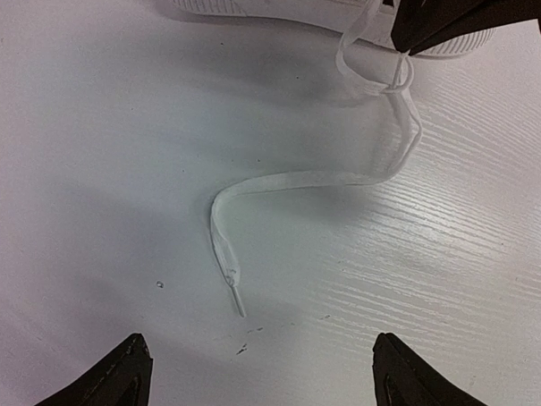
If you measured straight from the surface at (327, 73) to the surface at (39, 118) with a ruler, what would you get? 8.4 inches
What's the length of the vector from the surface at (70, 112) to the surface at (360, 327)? 9.4 inches
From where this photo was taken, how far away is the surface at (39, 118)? 7.1 inches
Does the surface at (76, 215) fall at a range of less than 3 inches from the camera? No
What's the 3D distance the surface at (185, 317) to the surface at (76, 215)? 3.9 inches
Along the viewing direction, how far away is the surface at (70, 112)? 7.1 inches
